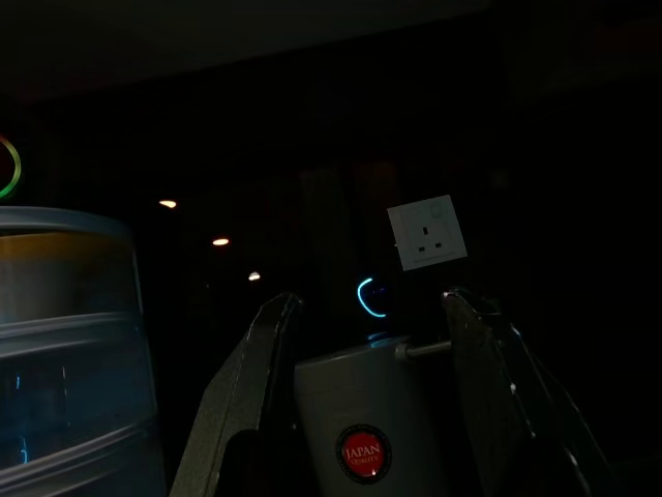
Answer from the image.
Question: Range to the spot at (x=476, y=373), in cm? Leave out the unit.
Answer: 8.9

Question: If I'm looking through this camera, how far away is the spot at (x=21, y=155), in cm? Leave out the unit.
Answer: 41.1

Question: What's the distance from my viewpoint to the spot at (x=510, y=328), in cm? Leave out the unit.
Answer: 8.5

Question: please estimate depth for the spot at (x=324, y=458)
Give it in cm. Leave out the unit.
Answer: 36.6

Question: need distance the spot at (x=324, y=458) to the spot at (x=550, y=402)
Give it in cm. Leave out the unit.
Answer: 33.9

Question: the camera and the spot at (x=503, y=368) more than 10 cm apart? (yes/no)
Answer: No

